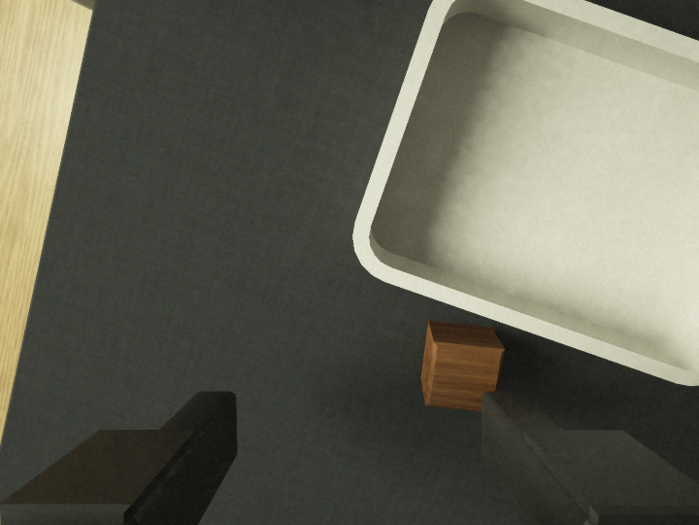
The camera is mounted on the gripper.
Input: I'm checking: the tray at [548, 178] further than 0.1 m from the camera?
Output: yes
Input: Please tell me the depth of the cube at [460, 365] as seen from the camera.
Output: 0.163 m
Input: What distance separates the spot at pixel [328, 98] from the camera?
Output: 0.170 m
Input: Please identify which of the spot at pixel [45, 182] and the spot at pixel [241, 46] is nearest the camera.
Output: the spot at pixel [241, 46]
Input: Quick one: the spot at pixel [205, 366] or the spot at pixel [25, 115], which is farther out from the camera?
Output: the spot at pixel [25, 115]
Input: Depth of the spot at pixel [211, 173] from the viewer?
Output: 0.178 m
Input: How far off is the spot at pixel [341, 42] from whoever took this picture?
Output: 0.165 m
